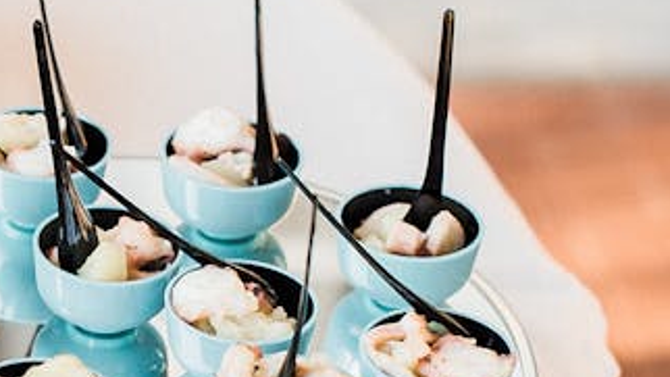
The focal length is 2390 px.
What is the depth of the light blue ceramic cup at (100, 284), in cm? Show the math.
Opposite edges: (34, 263), (178, 263)
True size parallel to the image plane: about 6.4 cm
Apparent size = 178 - 34 = 144 px
Depth = focal length * true size / apparent size = 2390 * 6.4 / 144 = 106.2 cm
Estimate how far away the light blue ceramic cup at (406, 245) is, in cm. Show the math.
Opposite edges: (337, 246), (479, 246)
True size parallel to the image plane: about 6.4 cm
Apparent size = 479 - 337 = 142 px
Depth = focal length * true size / apparent size = 2390 * 6.4 / 142 = 107.7 cm
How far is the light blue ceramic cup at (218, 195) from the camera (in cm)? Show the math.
Opposite edges: (163, 192), (294, 192)
True size parallel to the image plane: about 6.1 cm
Apparent size = 294 - 163 = 131 px
Depth = focal length * true size / apparent size = 2390 * 6.1 / 131 = 111.3 cm
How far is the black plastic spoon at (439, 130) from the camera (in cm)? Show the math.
Opposite edges: (454, 12), (417, 228)
True size parallel to the image plane: about 10.0 cm
Apparent size = sqrt((454 - 417)^2 + (228 - 12)^2) = 219 px
Depth = focal length * true size / apparent size = 2390 * 10.0 / 219 = 109.1 cm
